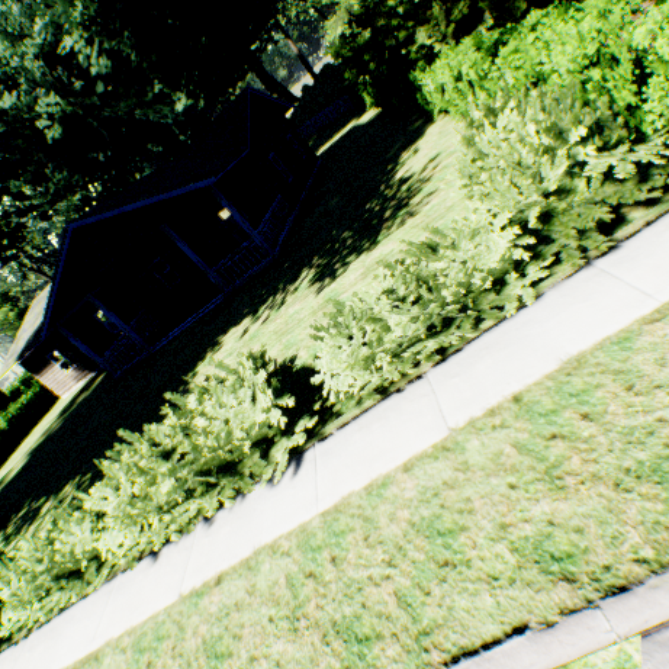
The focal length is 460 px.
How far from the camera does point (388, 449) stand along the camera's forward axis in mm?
5326

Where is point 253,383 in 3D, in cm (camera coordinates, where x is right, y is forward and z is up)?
(-117, 658, -68)

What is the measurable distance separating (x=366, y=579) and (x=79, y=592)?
613 centimetres

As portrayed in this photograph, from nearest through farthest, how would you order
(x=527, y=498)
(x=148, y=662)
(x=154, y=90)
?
1. (x=527, y=498)
2. (x=148, y=662)
3. (x=154, y=90)

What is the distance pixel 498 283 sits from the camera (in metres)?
5.89

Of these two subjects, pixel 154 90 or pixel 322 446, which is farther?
pixel 154 90

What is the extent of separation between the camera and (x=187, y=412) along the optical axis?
7071mm

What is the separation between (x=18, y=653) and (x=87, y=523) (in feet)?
8.04

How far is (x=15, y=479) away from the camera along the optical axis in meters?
19.9

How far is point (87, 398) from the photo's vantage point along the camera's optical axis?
2289 cm

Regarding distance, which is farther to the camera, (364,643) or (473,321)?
(473,321)

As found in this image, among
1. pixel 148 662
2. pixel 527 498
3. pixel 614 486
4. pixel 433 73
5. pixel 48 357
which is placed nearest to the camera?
pixel 614 486

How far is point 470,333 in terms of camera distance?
18.8 ft

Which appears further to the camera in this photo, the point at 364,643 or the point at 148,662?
the point at 148,662

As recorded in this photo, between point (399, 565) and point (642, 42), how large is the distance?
573cm

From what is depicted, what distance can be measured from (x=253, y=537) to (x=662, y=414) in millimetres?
4470

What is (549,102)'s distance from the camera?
6084 millimetres

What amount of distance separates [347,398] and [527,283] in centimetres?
287

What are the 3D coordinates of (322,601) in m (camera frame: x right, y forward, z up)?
(-0.12, 4.41, -2.44)

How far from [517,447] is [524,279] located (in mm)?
2345

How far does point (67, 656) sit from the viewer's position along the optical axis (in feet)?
21.7

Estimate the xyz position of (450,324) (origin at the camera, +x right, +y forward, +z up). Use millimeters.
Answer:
(1446, 5949, 145)

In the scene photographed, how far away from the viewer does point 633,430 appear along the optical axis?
12.1 ft
